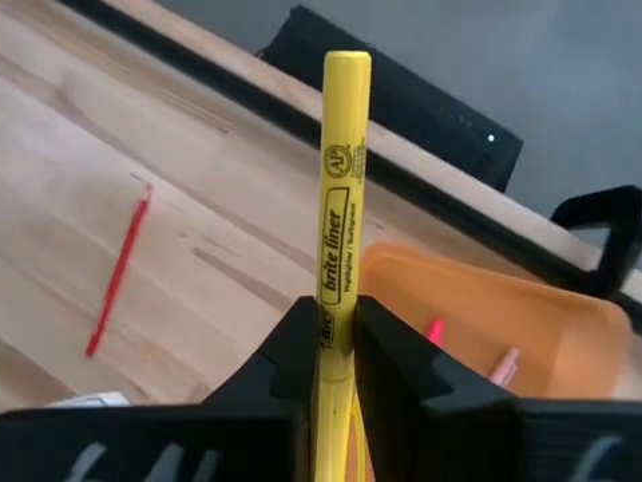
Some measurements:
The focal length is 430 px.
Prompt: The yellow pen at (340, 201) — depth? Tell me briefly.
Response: 3.7 inches, roughly.

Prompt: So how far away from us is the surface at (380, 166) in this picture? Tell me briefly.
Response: 14.7 inches or so.

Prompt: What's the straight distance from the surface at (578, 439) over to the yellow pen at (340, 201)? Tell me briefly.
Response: About 2.5 inches apart.

